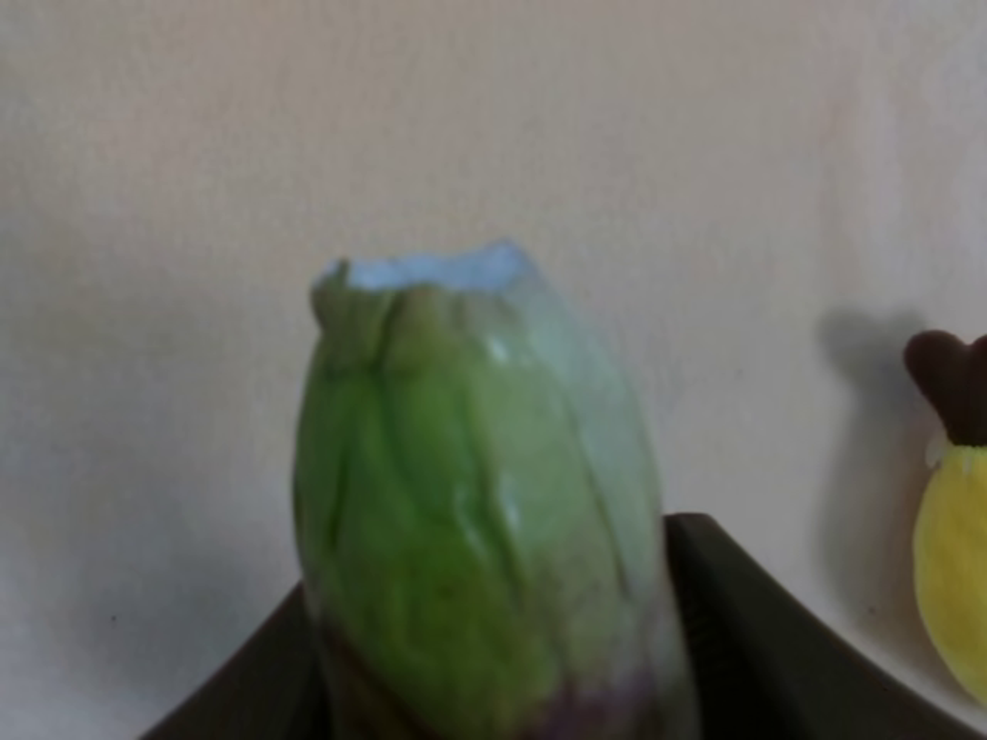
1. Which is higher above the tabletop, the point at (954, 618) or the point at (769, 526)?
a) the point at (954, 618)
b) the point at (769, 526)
a
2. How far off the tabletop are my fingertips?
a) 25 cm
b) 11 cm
b
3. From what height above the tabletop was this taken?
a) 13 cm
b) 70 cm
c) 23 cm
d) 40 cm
c
